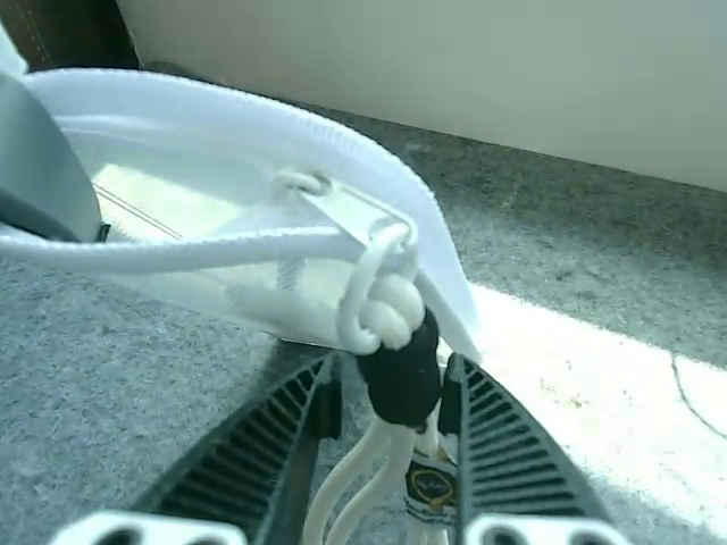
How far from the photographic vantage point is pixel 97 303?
1.132 ft

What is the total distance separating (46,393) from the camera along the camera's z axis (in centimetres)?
29.3

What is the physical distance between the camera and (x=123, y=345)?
12.39 inches

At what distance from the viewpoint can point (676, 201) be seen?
14.74 inches

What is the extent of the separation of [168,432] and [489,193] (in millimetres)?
279

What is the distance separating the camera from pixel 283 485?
0.09m

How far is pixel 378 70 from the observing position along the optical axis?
0.47 metres

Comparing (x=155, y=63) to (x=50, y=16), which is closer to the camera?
(x=50, y=16)

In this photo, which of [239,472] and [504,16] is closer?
[239,472]

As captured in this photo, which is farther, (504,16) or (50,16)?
(50,16)

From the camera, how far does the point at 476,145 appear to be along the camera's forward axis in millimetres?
454

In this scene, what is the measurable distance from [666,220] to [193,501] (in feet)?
1.21

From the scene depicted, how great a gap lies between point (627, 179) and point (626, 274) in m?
0.11

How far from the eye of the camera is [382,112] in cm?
50.2

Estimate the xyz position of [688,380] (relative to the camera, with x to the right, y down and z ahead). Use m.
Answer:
(0.161, 0.056, 0.265)

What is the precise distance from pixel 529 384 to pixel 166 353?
0.21 m

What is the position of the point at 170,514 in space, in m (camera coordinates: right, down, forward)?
(-0.030, 0.036, 0.075)

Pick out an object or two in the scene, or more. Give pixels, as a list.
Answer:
- white pull cord [379, 300]
- slider [341, 215]
- white mesh pouch [227, 125]
- black bead [400, 368]
